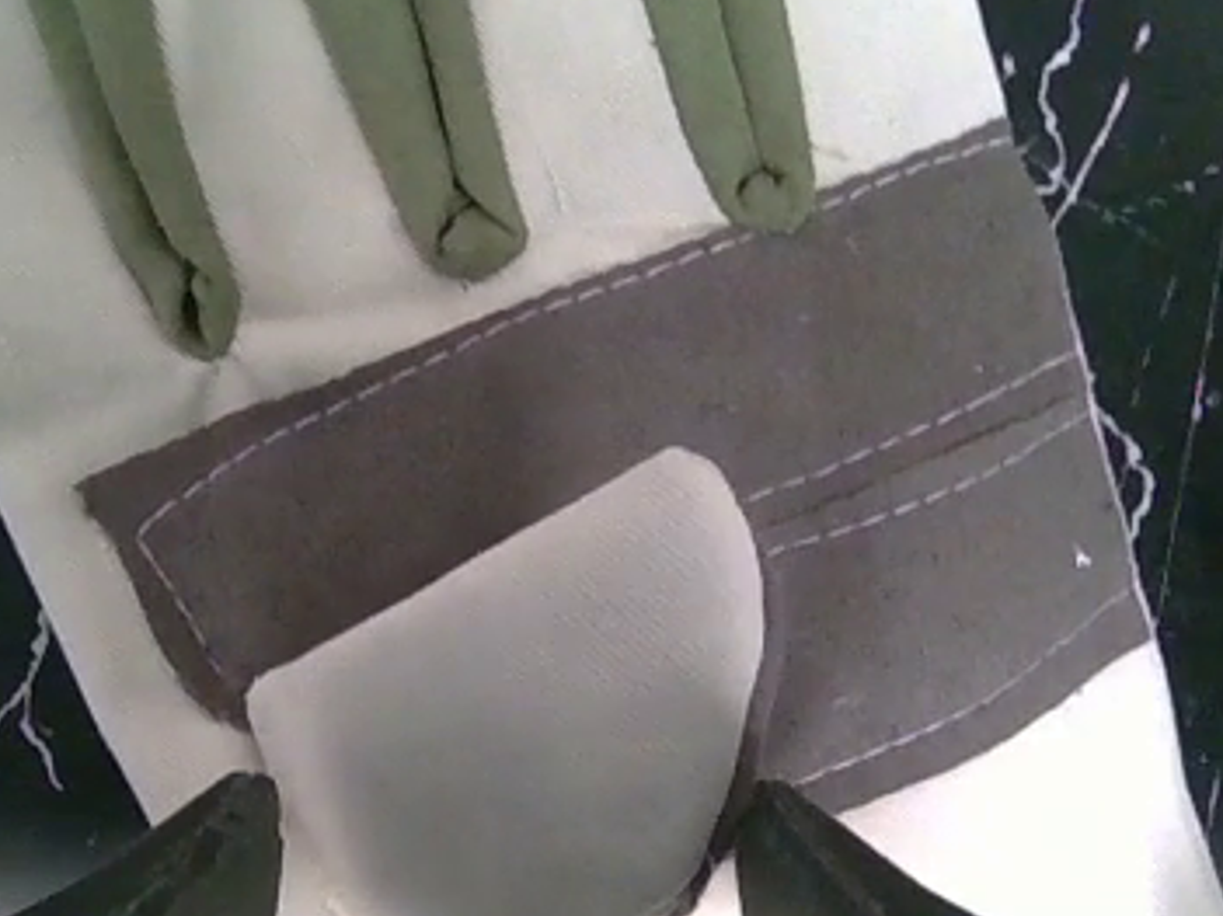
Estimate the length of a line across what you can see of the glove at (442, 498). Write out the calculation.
Physical size: about 14.1 cm
Edge pixels: (72, 660), (1046, 236)
Apparent size = sqrt((1046 - 72)^2 + (660 - 236)^2) = 1062 px
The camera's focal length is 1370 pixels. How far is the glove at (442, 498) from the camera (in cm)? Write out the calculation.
Depth = focal length * physical size / apparent size = 1370 * 14.1 / 1062 = 18.2 cm
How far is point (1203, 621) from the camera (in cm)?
20.1
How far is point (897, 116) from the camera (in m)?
0.178
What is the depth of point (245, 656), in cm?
17.5
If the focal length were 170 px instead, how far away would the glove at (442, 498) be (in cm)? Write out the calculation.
Depth = focal length * physical size / apparent size = 170 * 14.1 / 1062 = 2.3 cm
